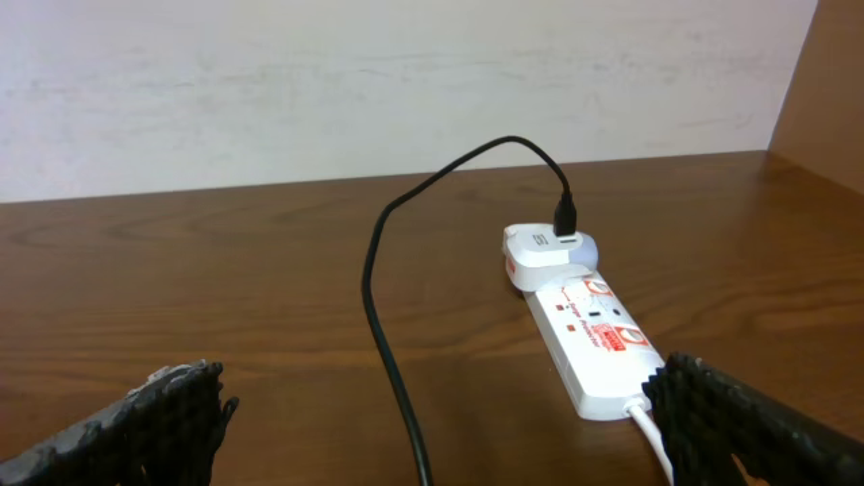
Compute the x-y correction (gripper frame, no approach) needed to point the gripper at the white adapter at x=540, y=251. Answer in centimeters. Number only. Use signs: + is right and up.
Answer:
(8.7, -8.0)
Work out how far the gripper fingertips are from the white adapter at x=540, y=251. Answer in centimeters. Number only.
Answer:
26.7
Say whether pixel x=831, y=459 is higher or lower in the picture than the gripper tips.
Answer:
lower
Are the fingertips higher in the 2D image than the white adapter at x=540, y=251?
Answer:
no
